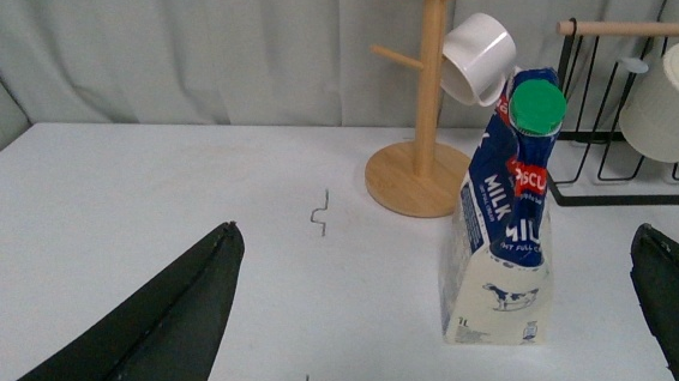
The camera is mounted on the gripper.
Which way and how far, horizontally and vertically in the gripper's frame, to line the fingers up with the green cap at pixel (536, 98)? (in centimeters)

Aligning the claw with the green cap at pixel (536, 98) in the tool frame takes 7.8 centimeters to the right and 5.2 centimeters down.

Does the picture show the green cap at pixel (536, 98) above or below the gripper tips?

In the picture, the green cap at pixel (536, 98) is above the gripper tips.

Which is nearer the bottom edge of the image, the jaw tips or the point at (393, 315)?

The point at (393, 315) is closer to the bottom edge than the jaw tips.

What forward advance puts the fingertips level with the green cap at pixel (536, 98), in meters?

Around 0.165 meters forward.

